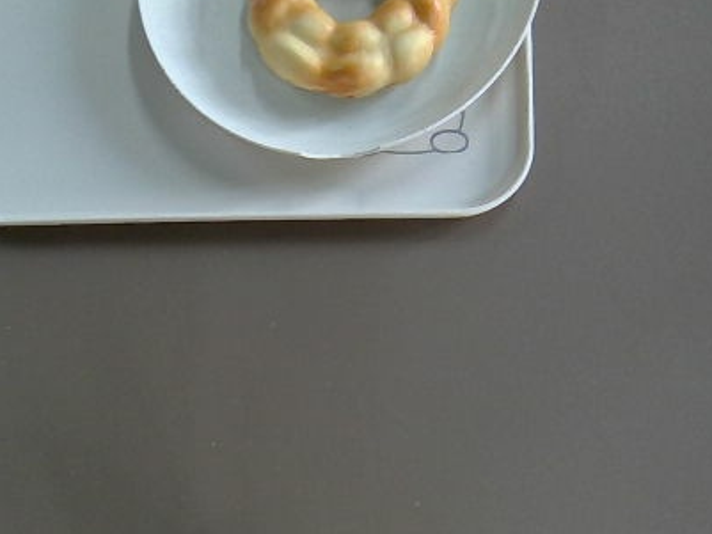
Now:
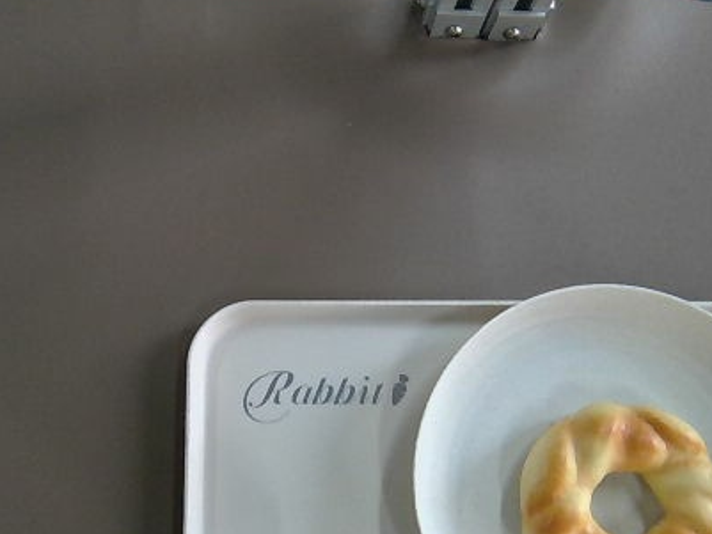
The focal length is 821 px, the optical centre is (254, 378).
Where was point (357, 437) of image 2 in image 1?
out of view
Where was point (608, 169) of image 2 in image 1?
out of view
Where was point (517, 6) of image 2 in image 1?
out of view
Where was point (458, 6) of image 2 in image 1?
out of view
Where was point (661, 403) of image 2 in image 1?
out of view
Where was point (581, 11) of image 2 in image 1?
out of view
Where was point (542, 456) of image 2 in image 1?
out of view
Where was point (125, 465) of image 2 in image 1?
out of view
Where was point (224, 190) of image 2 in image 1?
out of view
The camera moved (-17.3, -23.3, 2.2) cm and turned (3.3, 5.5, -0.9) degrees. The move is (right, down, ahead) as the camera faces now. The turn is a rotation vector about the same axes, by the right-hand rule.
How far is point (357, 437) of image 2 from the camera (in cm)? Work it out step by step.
Same point in image 1: out of view, so can't triangulate
Depth by eye: about 42.9 cm
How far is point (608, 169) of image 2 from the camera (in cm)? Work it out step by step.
Same point in image 1: out of view, so can't triangulate
Depth by eye: about 45.7 cm
